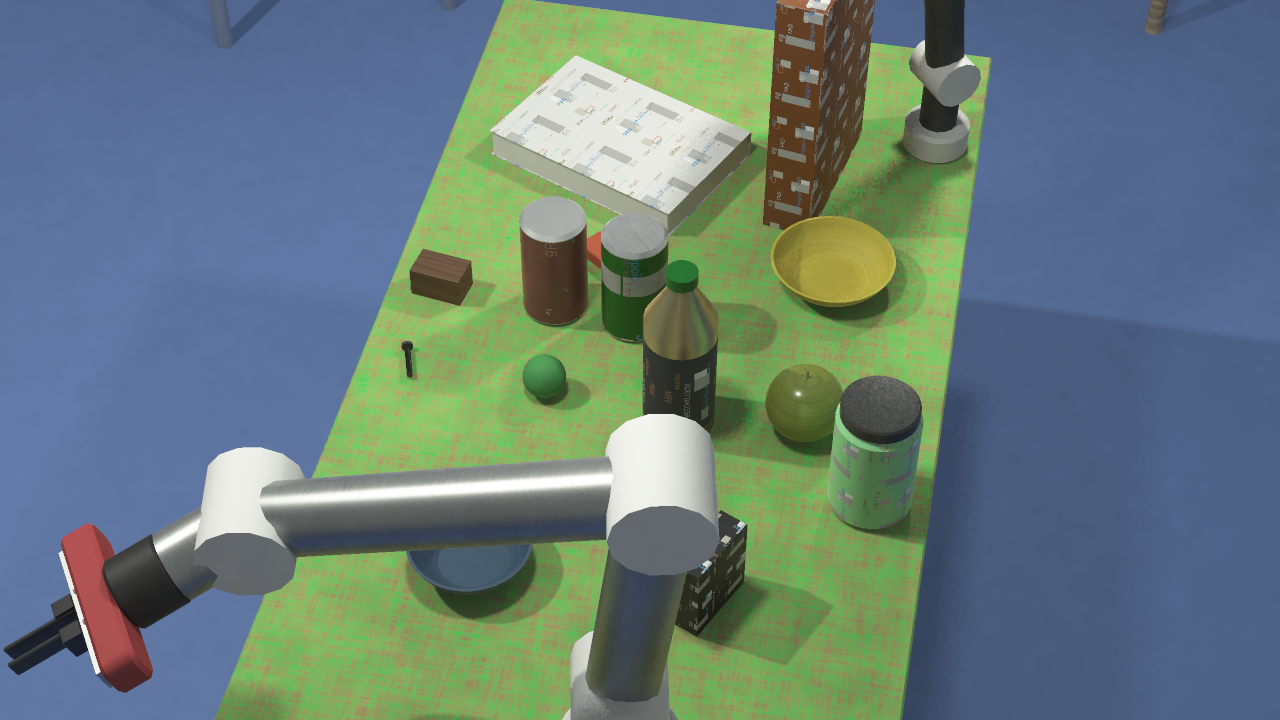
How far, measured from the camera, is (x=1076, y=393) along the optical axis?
296.1 cm

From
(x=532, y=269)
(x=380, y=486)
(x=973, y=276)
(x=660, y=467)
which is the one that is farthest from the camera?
(x=973, y=276)

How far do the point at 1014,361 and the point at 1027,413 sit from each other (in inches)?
3.94

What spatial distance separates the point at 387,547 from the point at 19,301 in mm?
1660

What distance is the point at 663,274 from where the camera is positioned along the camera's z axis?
2.065 m

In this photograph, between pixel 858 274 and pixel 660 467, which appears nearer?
pixel 660 467

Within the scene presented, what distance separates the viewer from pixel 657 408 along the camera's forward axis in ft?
6.541

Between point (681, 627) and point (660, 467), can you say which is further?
point (681, 627)

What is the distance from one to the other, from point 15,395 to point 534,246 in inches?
47.03

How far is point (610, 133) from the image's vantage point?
228.5cm

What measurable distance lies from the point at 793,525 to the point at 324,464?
1.470ft

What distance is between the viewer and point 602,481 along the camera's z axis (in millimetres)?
1515

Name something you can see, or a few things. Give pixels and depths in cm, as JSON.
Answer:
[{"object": "ball", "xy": [544, 376], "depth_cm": 203.2}, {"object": "book", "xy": [620, 143], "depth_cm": 227.4}]

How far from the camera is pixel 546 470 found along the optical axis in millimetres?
1542

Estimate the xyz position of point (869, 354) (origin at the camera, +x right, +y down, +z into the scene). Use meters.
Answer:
(0.229, -0.005, 2.105)

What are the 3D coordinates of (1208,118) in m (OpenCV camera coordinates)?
(0.910, -0.387, 3.375)

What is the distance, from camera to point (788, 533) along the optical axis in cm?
194.7

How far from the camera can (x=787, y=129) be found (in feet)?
6.988
